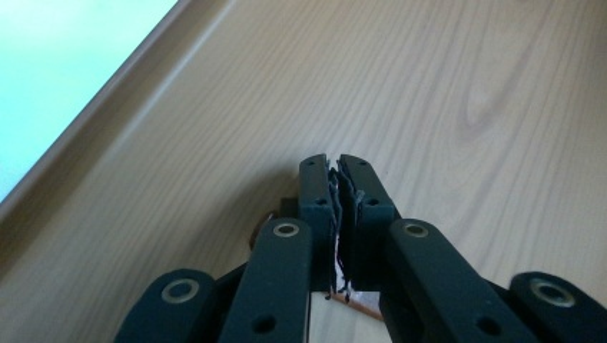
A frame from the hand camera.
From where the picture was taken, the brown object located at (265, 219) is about 106 mm away.
